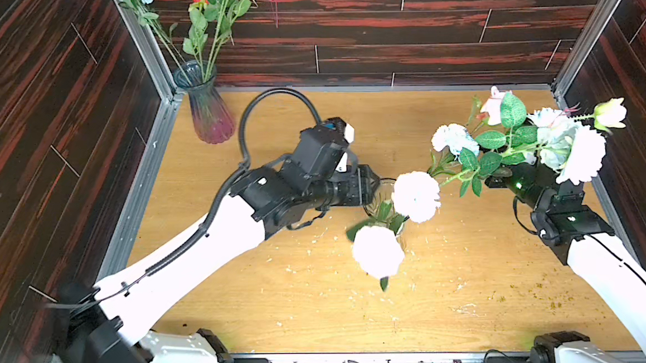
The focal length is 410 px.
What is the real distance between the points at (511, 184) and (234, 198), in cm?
47.7
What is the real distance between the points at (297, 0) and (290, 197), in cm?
63.8
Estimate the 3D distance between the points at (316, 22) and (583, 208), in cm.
73.3
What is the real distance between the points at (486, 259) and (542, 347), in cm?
23.8
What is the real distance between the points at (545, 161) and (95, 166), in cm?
89.5
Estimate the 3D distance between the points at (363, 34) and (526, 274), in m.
0.70
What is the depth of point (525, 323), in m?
0.82
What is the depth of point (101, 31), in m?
0.93
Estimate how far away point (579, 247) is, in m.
0.56
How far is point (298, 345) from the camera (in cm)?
79.9
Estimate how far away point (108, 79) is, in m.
0.95
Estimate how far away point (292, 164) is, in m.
0.56
